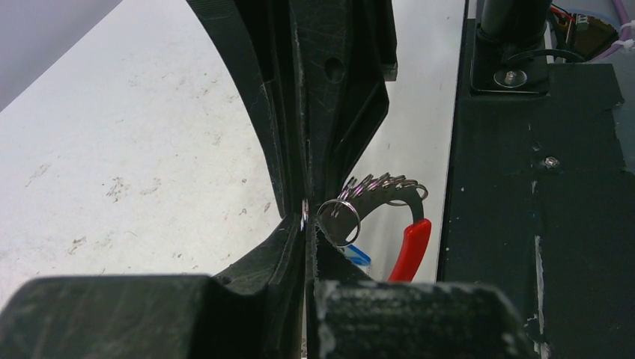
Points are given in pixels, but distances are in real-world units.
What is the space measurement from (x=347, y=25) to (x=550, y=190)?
9.33 inches

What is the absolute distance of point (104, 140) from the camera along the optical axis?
428 mm

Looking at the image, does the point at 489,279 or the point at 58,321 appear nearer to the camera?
the point at 58,321

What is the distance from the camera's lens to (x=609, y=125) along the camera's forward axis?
0.917 ft

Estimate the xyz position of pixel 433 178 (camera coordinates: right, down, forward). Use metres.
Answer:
(0.105, -0.005, 0.288)

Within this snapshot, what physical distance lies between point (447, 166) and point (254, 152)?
198mm

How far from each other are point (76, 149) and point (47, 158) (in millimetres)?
42

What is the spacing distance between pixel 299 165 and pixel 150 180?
10.77 inches

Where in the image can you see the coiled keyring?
[383,185]

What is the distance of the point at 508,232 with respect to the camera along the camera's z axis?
24.7 cm

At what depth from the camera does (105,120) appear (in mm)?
454

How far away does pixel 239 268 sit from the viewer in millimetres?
83

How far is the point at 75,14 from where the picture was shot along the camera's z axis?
65.5 cm

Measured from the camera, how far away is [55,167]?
417 mm

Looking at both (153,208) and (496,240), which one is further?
(153,208)

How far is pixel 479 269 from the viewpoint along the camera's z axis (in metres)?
0.24

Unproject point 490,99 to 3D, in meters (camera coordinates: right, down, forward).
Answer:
(0.177, -0.085, 0.325)

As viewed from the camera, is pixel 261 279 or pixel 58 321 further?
pixel 261 279
